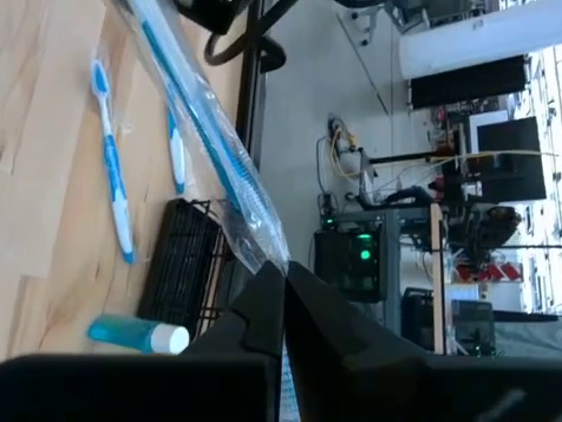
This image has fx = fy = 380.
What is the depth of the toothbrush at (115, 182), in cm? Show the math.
Real span ≈ 18.3 cm
Edge pixels: (96, 59), (128, 262)
Apparent span = sqrt((128 - 96)^2 + (262 - 59)^2) = 206 px
Depth = focal length * real span / apparent span = 380 * 18.3 / 206 = 33.8 cm
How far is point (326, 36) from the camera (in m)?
3.390
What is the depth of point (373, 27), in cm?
449.2
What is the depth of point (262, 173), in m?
2.317
